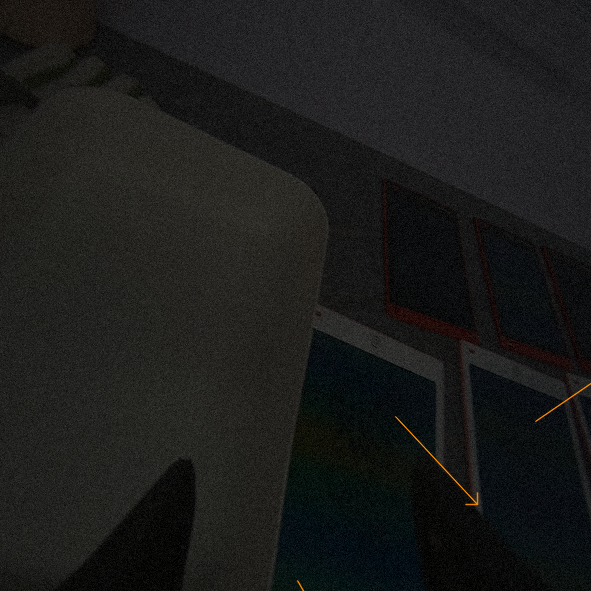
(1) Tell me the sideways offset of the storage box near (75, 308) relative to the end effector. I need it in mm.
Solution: Maybe 182 millimeters to the left.
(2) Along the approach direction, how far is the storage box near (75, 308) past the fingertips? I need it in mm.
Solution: Something like 178 millimeters.
